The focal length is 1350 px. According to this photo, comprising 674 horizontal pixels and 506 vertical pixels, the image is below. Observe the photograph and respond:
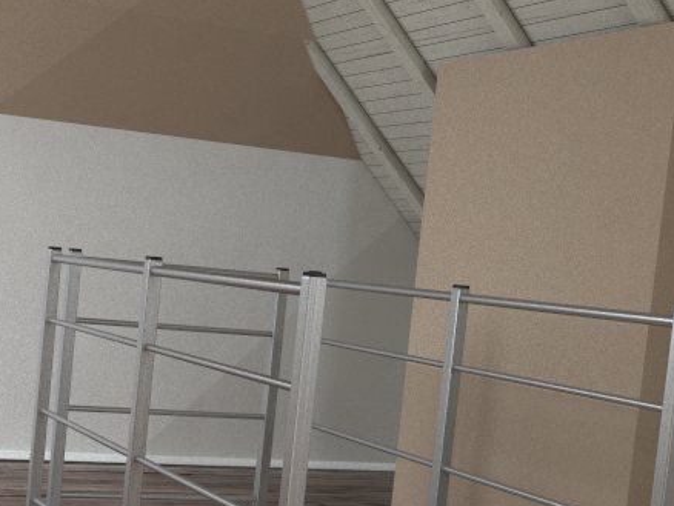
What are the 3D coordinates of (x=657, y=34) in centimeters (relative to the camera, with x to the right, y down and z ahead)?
(82, -56, 368)

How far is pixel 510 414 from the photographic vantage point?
13.3 feet

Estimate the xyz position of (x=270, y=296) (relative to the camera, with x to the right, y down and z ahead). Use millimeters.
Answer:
(-275, 177, 5537)

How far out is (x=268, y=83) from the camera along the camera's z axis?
5.31 metres

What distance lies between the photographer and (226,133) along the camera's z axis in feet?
17.7

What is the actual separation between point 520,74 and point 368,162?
5.09 feet

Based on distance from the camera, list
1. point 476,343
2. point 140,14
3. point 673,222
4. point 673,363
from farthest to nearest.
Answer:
1. point 140,14
2. point 476,343
3. point 673,222
4. point 673,363

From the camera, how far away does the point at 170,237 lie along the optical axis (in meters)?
5.32

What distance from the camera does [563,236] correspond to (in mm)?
3929

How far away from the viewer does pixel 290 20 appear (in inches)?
203

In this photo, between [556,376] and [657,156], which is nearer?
[657,156]

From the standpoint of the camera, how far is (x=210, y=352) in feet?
17.8

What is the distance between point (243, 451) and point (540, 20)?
224cm

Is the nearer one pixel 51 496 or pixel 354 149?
pixel 51 496

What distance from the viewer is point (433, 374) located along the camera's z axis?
4441 mm

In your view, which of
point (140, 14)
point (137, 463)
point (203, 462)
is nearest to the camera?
point (137, 463)

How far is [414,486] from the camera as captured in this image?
4470mm

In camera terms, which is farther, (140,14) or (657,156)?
(140,14)

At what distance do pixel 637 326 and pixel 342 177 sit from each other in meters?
2.25

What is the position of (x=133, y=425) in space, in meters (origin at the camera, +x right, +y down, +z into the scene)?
(-0.45, 0.38, 2.96)

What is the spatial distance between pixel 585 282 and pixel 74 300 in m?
1.41

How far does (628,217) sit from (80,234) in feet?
7.44

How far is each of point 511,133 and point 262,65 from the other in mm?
1373
